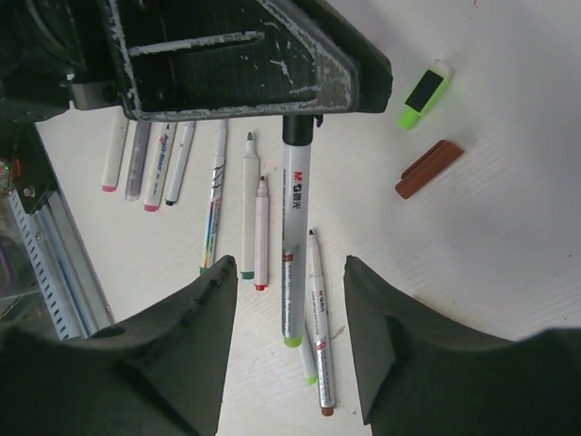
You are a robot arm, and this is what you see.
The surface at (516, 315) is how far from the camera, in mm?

200 mm.

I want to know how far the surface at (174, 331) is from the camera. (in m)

0.075 m.

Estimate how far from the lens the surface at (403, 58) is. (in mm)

221 mm.

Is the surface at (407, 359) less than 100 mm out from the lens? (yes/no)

Yes.

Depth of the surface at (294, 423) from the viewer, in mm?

280 mm.

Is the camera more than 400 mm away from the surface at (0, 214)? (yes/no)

Yes.

